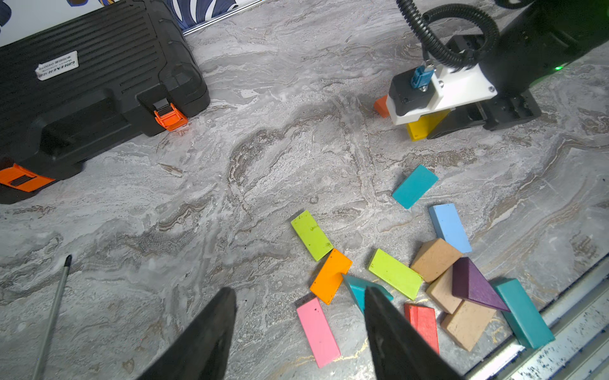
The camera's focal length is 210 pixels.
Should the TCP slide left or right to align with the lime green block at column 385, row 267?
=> right
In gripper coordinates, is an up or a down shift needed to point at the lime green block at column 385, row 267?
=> down
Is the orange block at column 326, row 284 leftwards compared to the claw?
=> no
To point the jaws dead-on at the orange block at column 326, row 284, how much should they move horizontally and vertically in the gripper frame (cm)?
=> right by 3.4, then down by 14.2
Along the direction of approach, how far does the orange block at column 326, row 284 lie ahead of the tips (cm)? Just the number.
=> 12.0
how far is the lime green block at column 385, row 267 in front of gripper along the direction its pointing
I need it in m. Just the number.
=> 0.132
